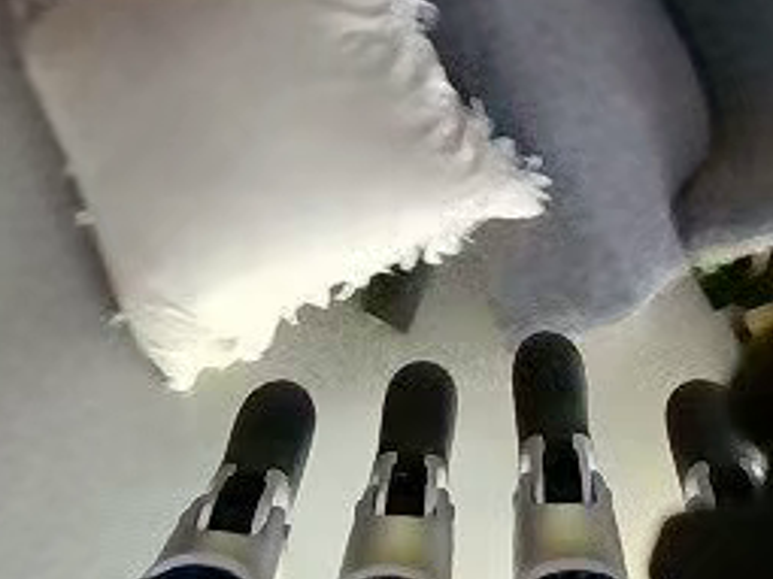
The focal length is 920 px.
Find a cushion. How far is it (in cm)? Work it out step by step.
Pixel: (268, 134)
Opposite edges: (82, 199), (427, 27)
Apparent size = √((427 - 82)² + (199 - 27)²) = 385 px
Actual size ≈ 32.6 cm
Depth = focal length · actual size / apparent size = 920 · 32.6 / 385 = 77.9 cm
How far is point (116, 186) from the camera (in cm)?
77.2
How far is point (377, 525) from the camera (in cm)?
9.9
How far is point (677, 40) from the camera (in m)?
1.221
